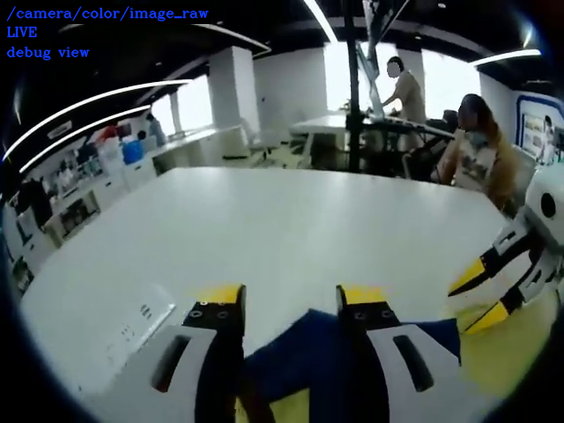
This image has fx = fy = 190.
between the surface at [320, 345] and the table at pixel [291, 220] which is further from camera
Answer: The table at pixel [291, 220]
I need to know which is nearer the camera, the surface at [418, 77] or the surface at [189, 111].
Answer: The surface at [418, 77]
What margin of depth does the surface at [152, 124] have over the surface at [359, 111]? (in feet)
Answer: 7.2 feet
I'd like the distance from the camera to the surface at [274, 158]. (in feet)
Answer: 9.4 feet
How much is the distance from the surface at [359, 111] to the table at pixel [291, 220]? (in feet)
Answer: 1.6 feet
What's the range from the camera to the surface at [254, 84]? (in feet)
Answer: 11.3 feet
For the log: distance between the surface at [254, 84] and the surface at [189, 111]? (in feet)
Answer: 6.7 feet
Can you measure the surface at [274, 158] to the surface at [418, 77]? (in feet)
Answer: 11.8 feet
